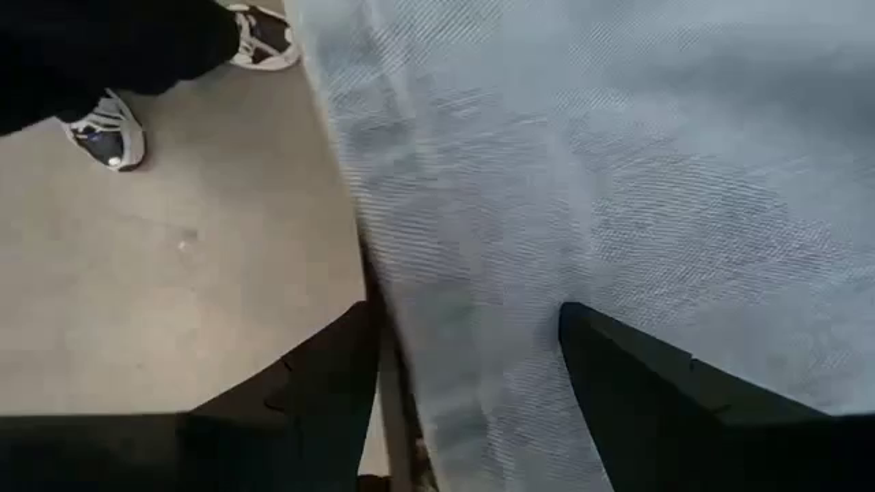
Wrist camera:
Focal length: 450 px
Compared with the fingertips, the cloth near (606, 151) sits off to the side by 3.4 centimeters to the right.
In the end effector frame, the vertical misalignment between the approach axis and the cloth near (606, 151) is 3.9 centimeters up.
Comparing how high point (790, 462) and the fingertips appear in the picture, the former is lower.
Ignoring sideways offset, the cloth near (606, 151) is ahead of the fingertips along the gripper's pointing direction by 1.9 centimeters.
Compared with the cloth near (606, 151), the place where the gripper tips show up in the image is lower.
